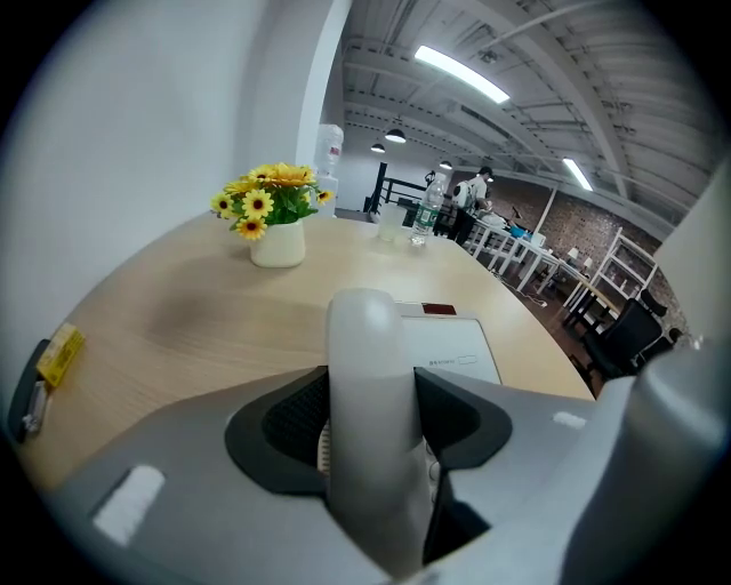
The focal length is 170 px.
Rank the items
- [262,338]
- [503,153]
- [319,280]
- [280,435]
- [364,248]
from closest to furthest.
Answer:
1. [280,435]
2. [262,338]
3. [319,280]
4. [364,248]
5. [503,153]

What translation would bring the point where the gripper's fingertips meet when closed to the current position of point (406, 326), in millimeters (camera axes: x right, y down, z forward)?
(25, -20, 34)

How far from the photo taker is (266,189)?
201mm

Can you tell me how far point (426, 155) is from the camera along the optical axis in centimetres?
444.9

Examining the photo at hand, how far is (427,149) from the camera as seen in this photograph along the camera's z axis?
4323 millimetres

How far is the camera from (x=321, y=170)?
136.8 cm

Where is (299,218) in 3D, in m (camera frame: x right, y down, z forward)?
(-0.122, -0.124, 0.287)

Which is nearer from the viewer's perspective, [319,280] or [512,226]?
[319,280]

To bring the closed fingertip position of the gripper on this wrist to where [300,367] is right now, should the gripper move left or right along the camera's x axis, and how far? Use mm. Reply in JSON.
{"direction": "left", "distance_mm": 75}

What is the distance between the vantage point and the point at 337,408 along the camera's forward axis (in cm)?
7.4

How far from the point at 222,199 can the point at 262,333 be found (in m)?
0.193

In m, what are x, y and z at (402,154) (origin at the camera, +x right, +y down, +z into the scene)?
(1.060, -4.056, 4.458)

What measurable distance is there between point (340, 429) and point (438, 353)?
0.317 feet

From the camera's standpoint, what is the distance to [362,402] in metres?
0.075

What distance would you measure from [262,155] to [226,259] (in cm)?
75.2

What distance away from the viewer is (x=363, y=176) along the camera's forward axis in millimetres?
4798

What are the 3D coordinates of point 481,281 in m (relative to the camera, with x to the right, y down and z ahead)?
(0.316, -0.016, 0.430)

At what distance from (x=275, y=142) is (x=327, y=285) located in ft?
2.872

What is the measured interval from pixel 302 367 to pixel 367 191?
580.7cm

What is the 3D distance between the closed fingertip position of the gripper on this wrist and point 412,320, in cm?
5.6

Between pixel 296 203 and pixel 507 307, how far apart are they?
50.6cm

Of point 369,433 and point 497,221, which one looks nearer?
point 369,433

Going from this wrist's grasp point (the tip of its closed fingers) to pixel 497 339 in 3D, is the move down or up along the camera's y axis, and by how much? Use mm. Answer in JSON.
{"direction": "down", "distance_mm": 37}

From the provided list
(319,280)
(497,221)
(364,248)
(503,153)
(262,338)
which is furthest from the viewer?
(503,153)

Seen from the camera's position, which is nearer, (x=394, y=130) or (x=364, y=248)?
(x=364, y=248)

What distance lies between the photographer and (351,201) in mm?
5097

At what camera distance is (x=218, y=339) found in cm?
15.4
